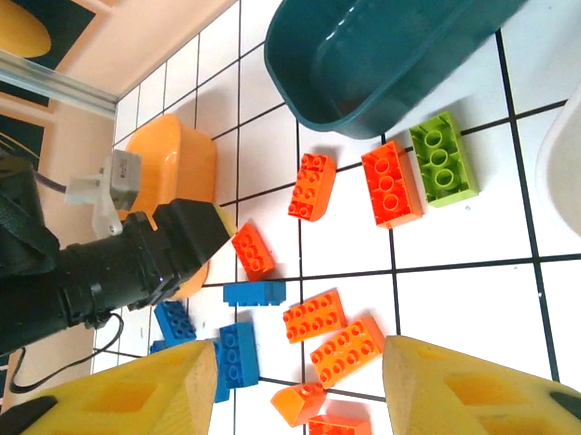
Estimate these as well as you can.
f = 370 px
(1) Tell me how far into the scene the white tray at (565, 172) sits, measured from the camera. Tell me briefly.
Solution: Somewhere near 20 centimeters.
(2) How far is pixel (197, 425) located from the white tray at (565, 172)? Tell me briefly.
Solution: ~22 centimeters
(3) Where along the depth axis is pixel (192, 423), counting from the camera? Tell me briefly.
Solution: Close to 7 centimeters.
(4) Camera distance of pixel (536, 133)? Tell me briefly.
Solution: Roughly 25 centimeters.
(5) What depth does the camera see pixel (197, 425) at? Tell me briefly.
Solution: Its depth is about 8 centimeters.
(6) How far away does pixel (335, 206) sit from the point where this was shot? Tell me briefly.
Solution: 35 centimeters.
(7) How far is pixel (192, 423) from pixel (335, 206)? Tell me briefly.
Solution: Best guess: 29 centimeters.
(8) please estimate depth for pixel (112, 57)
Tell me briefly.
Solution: Maybe 70 centimeters.
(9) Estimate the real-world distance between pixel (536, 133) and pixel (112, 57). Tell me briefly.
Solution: The distance is about 72 centimeters.
